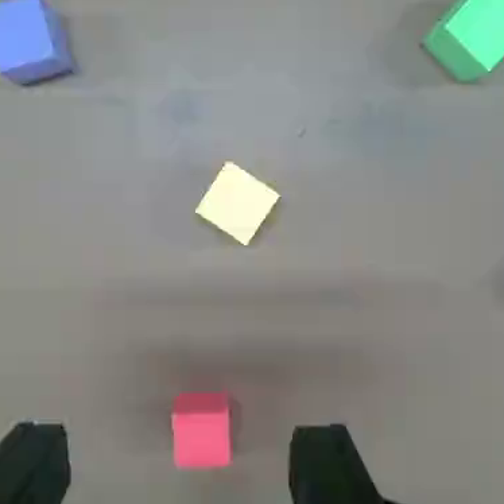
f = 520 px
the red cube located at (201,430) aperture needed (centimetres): 6.3
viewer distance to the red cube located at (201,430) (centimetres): 55.4
